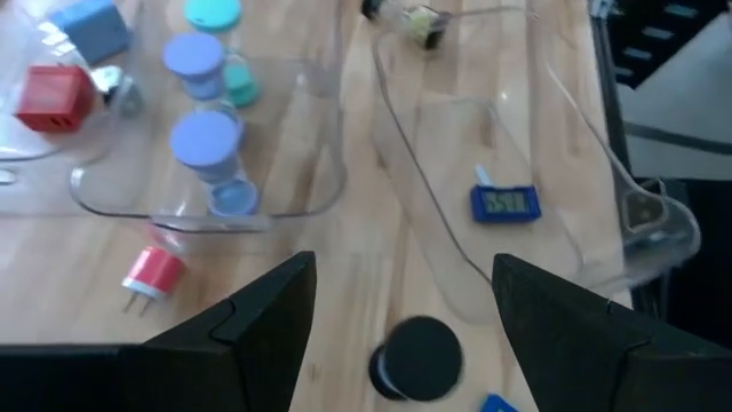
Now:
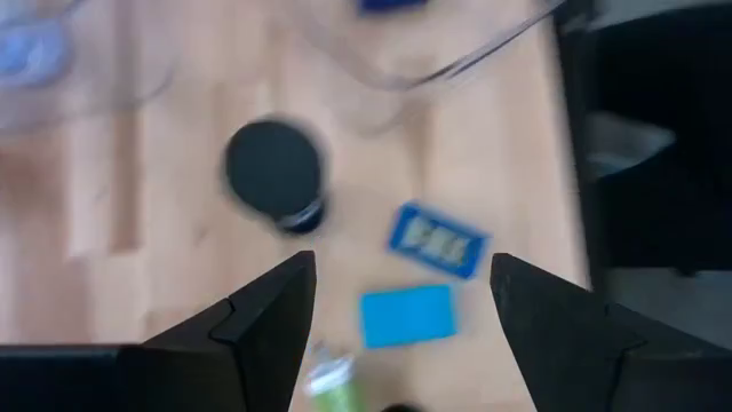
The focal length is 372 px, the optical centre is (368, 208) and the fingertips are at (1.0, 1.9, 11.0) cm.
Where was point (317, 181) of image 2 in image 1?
[456, 377]
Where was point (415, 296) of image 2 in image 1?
out of view
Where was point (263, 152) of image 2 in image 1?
[418, 343]
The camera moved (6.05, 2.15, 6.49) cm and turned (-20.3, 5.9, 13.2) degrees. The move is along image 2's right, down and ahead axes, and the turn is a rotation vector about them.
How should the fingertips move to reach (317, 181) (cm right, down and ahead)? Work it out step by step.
Same point in image 1: (456, 377)
Lens distortion: small
With the camera's turn undone = (456, 377) rotated by (20.3, -5.9, -13.2) degrees = (429, 217)
Disparity in x = 429 - 317 = 112 px
Pixels from centre = 429 - 368 = 61 px
Depth = (focal length × move right - pixels from centre × move ahead) / disparity = (372 × 6.05 - 61 × 6.49) / 112 = (2250.6 - 395.89) / 112 = 1854.71 / 112 = 16.6 cm
Right of the camera = (x - centre x) × depth / focal length = (317 - 368) × 16.6 / 372 = -2.3 cm
Down from the camera = (y - centre y) × depth / focal length = (181 - 208) × 16.6 / 372 = -1.2 cm
From the fingertips = (right, down, depth) - fingertips = (-2.3, -1.2, 16.6) - (1.0, 1.9, 11.0) = (-3.3, -3.1, 5.6) cm
Between the fingers? no
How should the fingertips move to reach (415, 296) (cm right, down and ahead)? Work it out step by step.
Same point in image 1: out of view, so can't triangulate
Depth by eye ≈ 24.7 cm
Right of the camera = (x - centre x) × depth / focal length = (415 - 368) × 24.7 / 372 = 3.1 cm
Down from the camera = (y - centre y) × depth / focal length = (296 - 208) × 24.7 / 372 = 5.8 cm
From the fingertips = (right, down, depth) - fingertips = (3.1, 5.8, 24.7) - (1.0, 1.9, 11.0) = (2.1, 3.9, 13.7) cm
Between the fingers? no
